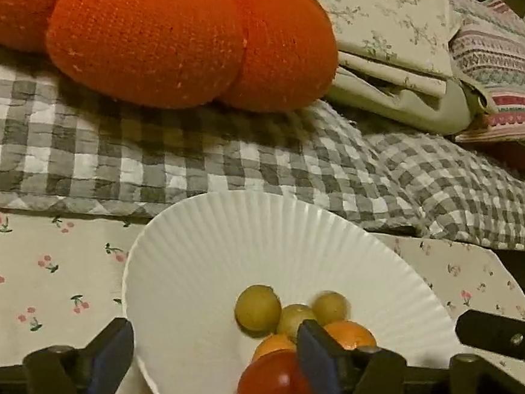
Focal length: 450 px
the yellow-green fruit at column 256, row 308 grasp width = 2.6 centimetres.
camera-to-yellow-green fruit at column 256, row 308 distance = 24.3 centimetres.
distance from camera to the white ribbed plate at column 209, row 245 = 26.7 centimetres.
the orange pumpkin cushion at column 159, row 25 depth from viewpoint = 25.0 centimetres.
